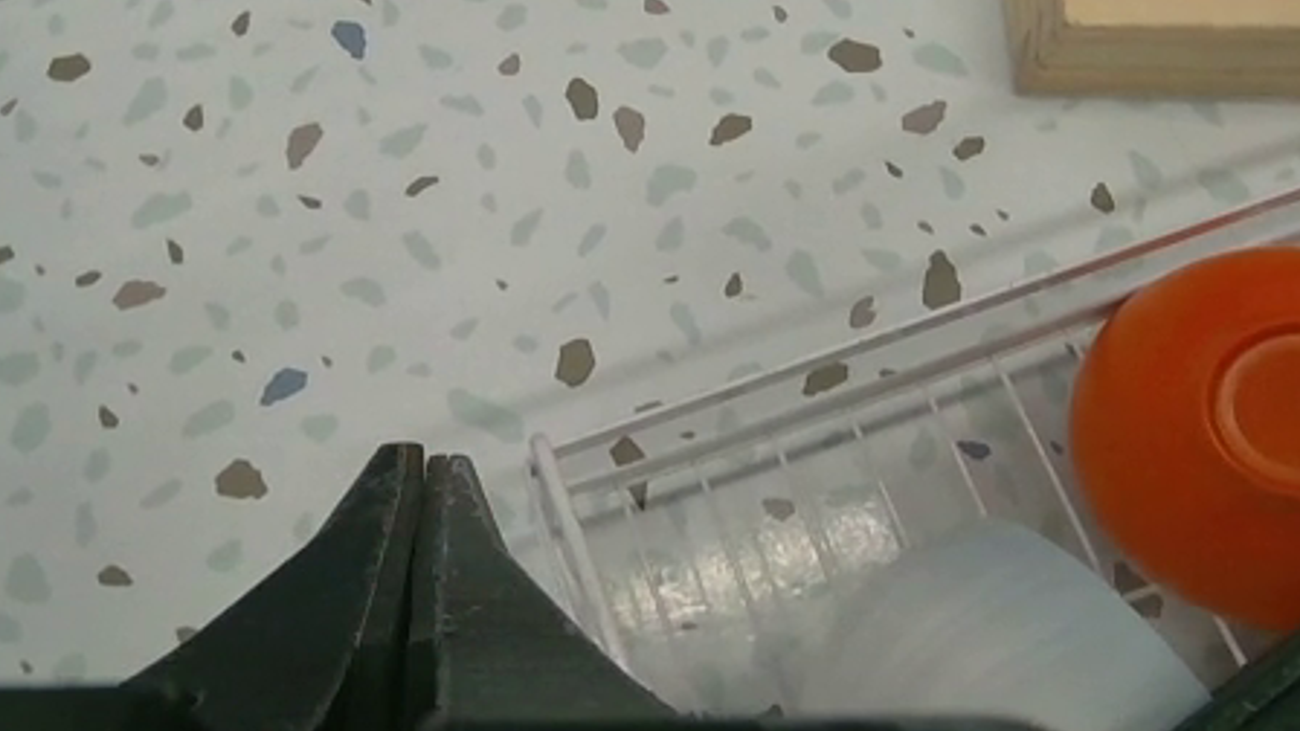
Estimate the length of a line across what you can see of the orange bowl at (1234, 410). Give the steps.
Physical span ≈ 10.3 cm
Opposite edges: (1234, 253), (1234, 616)
Span in pixels = 616 − 253 = 363 px
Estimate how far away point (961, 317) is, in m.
0.418
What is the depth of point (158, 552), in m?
0.408
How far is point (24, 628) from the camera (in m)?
0.402
